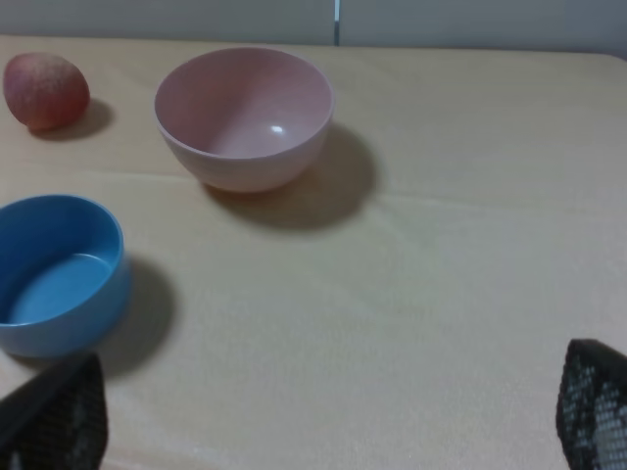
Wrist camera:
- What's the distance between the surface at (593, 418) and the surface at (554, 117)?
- 551mm.
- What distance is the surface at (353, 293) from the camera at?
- 453mm.
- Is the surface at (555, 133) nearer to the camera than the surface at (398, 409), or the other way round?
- The surface at (398, 409).
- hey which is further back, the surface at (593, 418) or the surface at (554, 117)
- The surface at (554, 117).
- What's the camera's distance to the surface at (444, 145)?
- 563mm.
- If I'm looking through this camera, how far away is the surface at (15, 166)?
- 543mm.
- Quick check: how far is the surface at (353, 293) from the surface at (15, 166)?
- 330mm.
